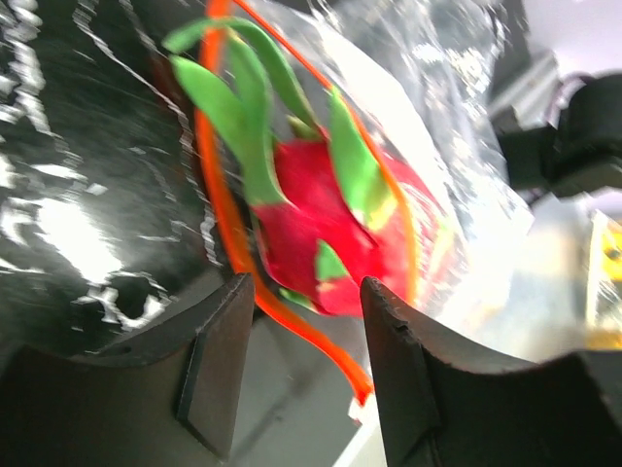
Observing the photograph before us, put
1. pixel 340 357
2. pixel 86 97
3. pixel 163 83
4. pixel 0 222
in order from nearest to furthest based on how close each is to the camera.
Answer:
pixel 0 222 → pixel 86 97 → pixel 163 83 → pixel 340 357

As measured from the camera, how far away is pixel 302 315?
0.24 m

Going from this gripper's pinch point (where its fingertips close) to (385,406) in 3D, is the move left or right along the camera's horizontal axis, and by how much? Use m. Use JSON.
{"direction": "right", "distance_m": 0.021}

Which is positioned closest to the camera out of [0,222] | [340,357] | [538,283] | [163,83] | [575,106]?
[0,222]

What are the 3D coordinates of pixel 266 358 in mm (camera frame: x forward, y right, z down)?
(224, -27, 72)

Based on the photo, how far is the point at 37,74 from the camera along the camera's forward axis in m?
0.16

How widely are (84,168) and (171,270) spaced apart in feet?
0.20

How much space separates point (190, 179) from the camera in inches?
7.90

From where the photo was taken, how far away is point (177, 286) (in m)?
0.19

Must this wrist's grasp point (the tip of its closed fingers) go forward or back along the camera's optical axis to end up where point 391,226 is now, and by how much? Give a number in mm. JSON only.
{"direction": "forward", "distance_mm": 27}

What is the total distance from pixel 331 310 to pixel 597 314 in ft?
1.93

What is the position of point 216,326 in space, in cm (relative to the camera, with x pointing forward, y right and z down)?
(9.0, -2.3, 2.1)

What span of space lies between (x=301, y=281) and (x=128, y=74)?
0.433 ft

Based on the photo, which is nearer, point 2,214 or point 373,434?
point 2,214

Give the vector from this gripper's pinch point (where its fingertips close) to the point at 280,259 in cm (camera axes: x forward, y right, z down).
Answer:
(4.9, -1.5, -0.8)

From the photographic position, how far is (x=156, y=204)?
18.9cm

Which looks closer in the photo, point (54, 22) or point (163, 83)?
point (54, 22)

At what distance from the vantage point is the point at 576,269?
588mm

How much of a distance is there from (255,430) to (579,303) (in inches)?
23.01

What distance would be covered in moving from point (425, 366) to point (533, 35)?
67.2 centimetres

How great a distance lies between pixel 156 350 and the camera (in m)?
0.07

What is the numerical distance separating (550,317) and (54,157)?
578 mm

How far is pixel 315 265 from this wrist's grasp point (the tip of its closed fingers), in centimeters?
3.5

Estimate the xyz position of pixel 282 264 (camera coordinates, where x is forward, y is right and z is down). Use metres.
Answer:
(0.198, -0.016, 0.014)

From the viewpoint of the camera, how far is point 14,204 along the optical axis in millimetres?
152

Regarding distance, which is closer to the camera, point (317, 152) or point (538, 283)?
point (317, 152)

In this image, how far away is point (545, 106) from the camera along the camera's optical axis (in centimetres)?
53.8
